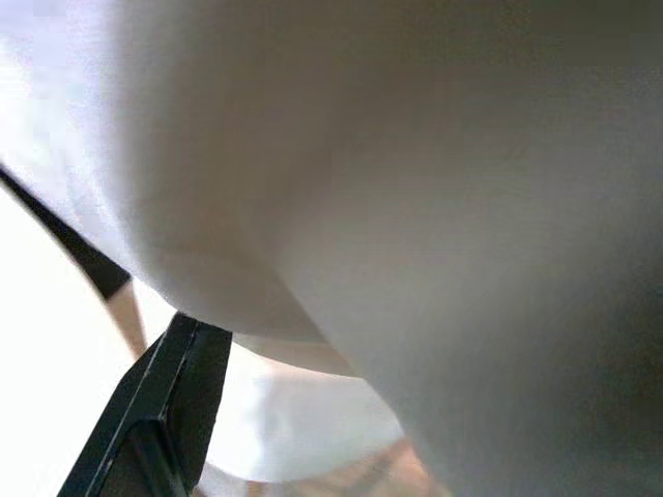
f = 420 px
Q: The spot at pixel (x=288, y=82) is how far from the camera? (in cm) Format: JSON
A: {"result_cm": 6.1}
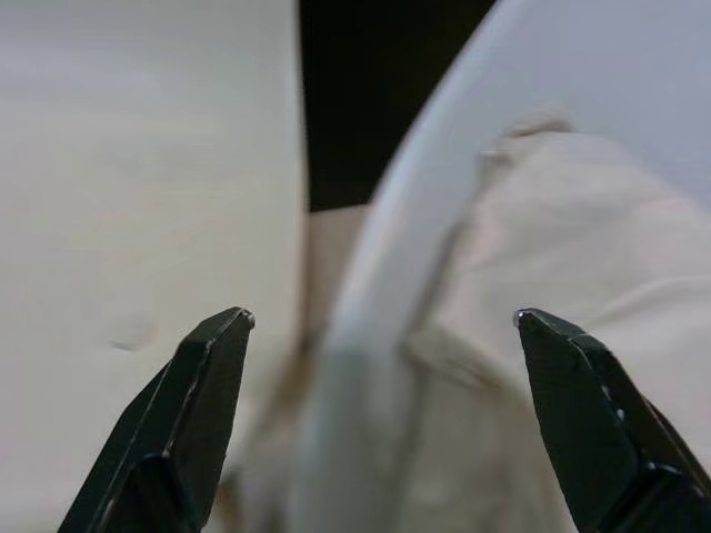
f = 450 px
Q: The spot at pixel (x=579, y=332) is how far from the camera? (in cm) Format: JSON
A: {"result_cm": 9.5}
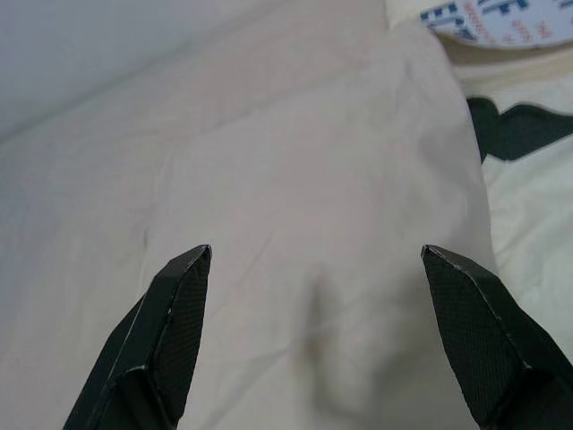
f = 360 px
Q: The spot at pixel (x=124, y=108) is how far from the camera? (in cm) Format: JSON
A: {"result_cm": 84.7}
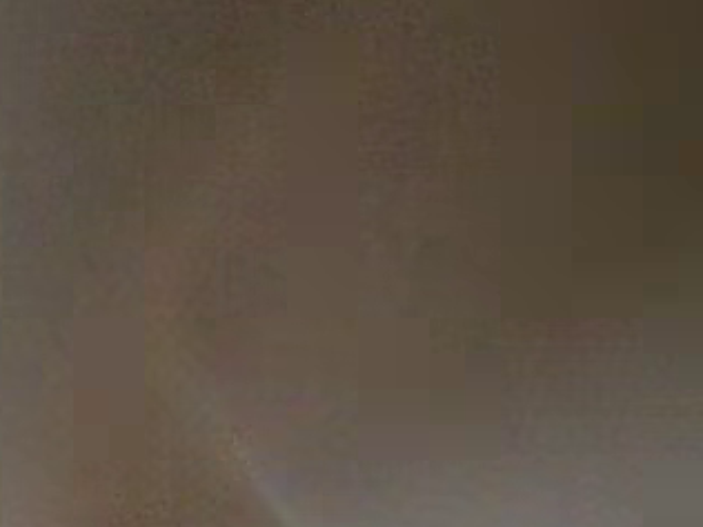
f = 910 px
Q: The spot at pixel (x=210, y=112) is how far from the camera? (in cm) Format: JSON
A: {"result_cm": 5.1}
